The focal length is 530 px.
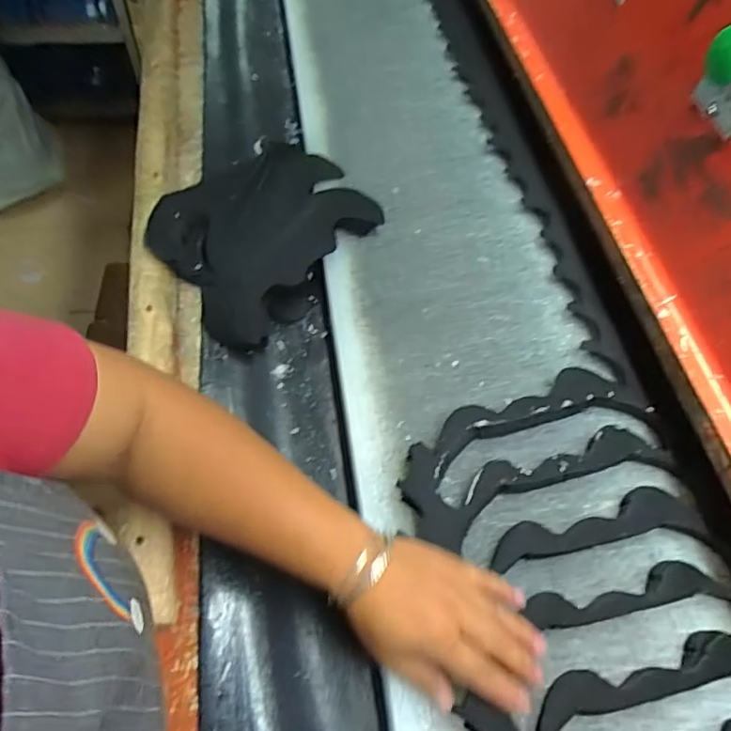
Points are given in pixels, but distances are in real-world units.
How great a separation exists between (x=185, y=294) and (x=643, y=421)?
49.3cm

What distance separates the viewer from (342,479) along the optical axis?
1.705ft

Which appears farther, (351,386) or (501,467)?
(351,386)

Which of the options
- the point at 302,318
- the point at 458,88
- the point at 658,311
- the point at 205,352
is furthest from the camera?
the point at 458,88

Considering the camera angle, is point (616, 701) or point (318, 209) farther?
point (318, 209)

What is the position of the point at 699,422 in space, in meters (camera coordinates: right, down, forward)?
(0.285, 0.048, 0.453)

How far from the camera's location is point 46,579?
229mm

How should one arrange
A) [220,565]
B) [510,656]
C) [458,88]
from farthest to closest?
[458,88], [220,565], [510,656]

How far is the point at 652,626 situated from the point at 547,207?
458 mm

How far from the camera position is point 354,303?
1.925 feet

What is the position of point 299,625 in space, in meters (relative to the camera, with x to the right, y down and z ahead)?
(-0.055, 0.217, 0.444)

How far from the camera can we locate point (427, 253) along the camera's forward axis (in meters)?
0.637

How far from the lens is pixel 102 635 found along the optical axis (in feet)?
0.781

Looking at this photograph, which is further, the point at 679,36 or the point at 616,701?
the point at 679,36

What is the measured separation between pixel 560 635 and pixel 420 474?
0.167 m

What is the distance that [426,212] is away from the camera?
65.8 cm

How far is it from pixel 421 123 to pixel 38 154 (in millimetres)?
1563

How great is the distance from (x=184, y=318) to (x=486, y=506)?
0.362 meters

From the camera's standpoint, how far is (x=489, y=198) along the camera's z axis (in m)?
0.679

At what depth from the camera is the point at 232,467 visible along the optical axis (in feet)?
1.281

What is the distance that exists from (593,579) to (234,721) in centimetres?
30.8

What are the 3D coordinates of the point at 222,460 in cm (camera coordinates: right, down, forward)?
(-10.5, 7.0, 39.0)

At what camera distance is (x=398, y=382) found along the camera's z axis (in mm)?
540
